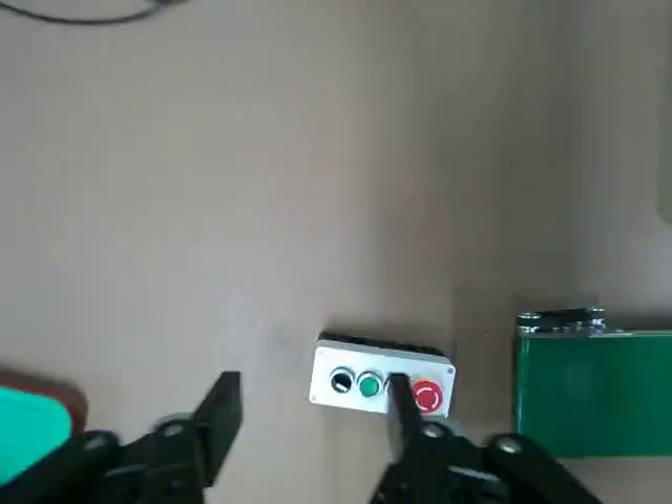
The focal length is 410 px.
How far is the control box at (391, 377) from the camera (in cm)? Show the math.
Physical size ≈ 16.8 cm
Opposite edges: (313, 366), (452, 387)
Apparent size = √((452 - 313)² + (387 - 366)²) = 141 px
Distance = focal length · physical size / apparent size = 410 · 16.8 / 141 = 48.9 cm
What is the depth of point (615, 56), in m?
0.519
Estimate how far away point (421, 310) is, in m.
0.547
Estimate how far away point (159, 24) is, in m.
0.514
